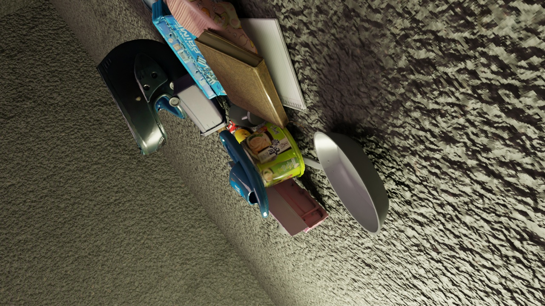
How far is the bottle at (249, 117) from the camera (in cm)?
91.9
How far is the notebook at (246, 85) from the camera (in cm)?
74.1
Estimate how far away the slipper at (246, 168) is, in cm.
82.4
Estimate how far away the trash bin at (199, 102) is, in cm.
106.8
